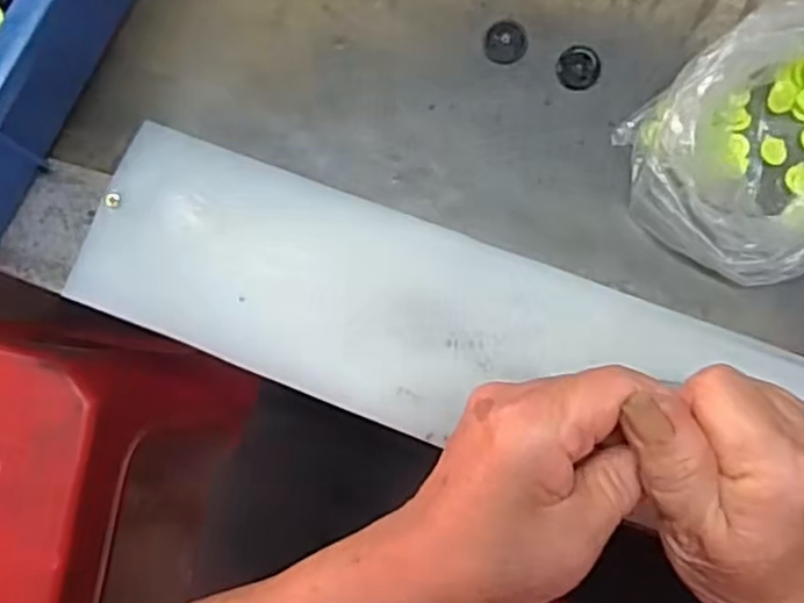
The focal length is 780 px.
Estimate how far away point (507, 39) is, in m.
0.376
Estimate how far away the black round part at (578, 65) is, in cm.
36.9
